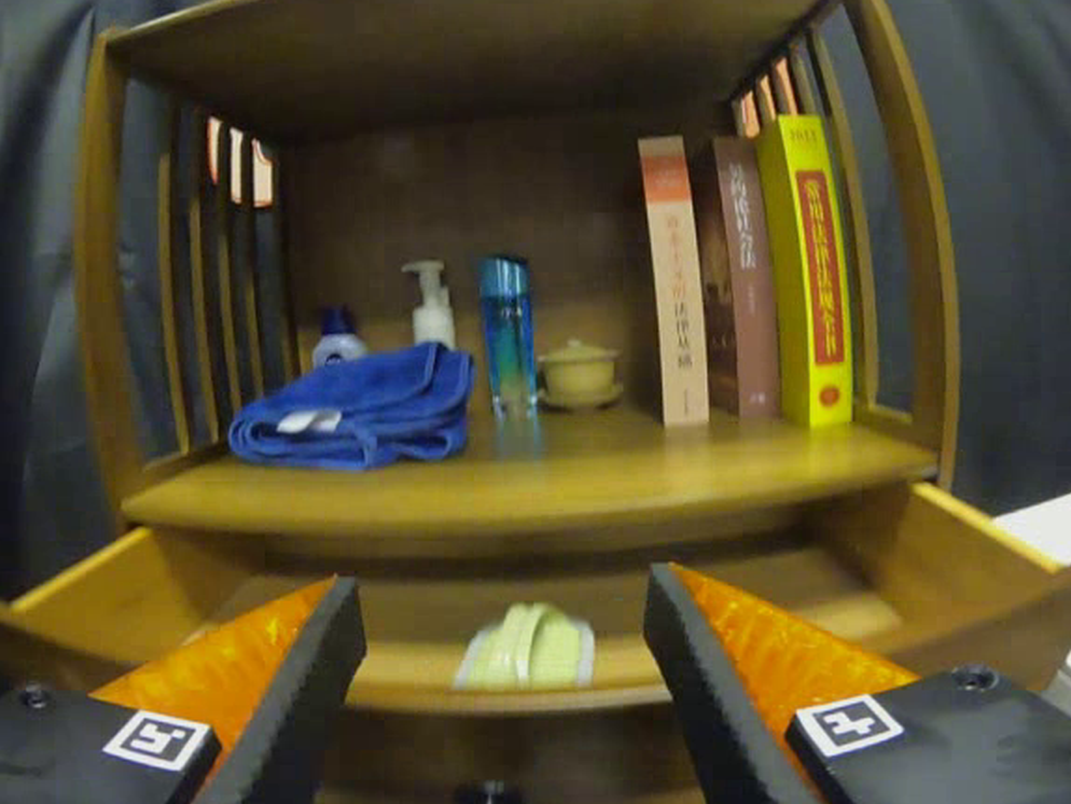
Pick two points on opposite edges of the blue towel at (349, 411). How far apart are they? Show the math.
Real size: about 19.6 cm
Edges: (232, 428), (465, 396)
Size in pixels = sqrt((465 - 232)^2 + (428 - 396)^2) = 235 px
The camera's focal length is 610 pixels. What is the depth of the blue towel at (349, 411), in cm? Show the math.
Distance = focal length * real size / size in pixels = 610 * 19.6 / 235 = 50.9 cm
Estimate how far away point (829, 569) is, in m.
0.39
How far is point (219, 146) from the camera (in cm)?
56.7
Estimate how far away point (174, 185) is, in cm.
48.1
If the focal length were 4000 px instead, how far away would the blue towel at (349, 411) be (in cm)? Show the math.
Distance = focal length * real size / size in pixels = 4000 * 19.6 / 235 = 333.6 cm
